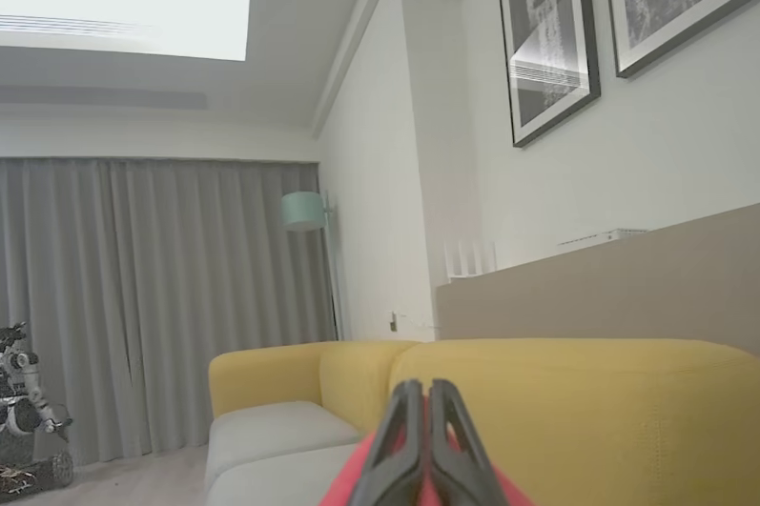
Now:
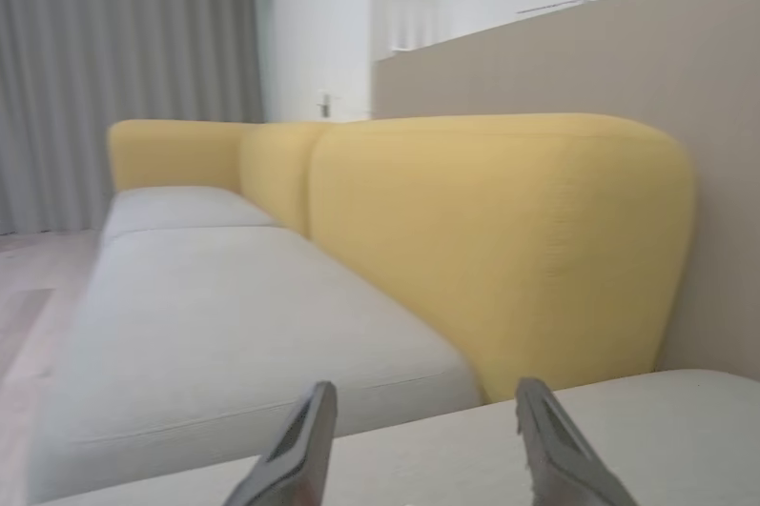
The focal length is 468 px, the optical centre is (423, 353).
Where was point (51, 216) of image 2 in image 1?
[153, 439]
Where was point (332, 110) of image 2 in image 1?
[399, 325]
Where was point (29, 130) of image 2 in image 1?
[141, 367]
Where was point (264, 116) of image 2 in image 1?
[338, 331]
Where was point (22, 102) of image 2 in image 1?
[138, 346]
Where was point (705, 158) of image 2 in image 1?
out of view
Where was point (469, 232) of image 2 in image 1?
[568, 463]
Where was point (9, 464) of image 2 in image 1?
out of view
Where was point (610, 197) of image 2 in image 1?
[707, 426]
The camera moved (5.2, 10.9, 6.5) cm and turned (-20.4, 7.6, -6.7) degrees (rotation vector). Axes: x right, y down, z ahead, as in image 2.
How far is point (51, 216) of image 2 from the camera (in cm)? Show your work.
In image 1: (153, 439)
Lens distortion: too large to triangulate
Estimated depth ≈ 288.9 cm
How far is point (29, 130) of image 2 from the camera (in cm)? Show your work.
In image 1: (141, 367)
Lens distortion: too large to triangulate
Estimated depth ≈ 268.5 cm
